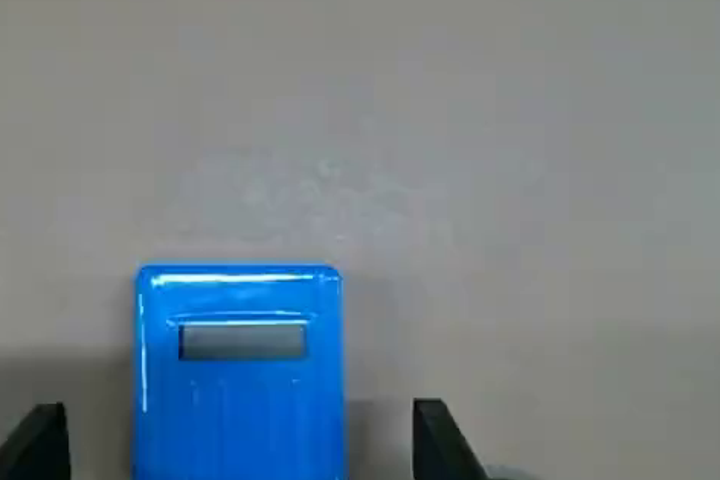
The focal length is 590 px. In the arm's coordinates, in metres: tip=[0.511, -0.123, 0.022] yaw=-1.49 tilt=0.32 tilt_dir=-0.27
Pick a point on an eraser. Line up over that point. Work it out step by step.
Eraser: at (238, 403)
Spot straight below the gripper: (245, 405)
Gap right in the picture ≈ -0.003 m
Gap up in the picture ≈ 0.002 m
Picture right, in the arm's axes = (cos(yaw), sin(yaw)) = (cos(-1.49), sin(-1.49)) = (0.081, -0.997)
Picture up, in the arm's axes = (-sin(yaw), cos(yaw)) = (0.997, 0.081)
Move = gap right * picture right + gap up * picture up = -0.003 * (0.081, -0.997) + 0.002 * (0.997, 0.081) = (0.002, 0.003) m
Goal = tip + move = (0.511, -0.123) + (0.002, 0.003) = (0.513, -0.120) m
Distance to move = sqrt(0.002^2 + 0.003^2) = 0.004 m
Lined up to begin with (within 0.02 m)? 0.004 < 0.02, so yes
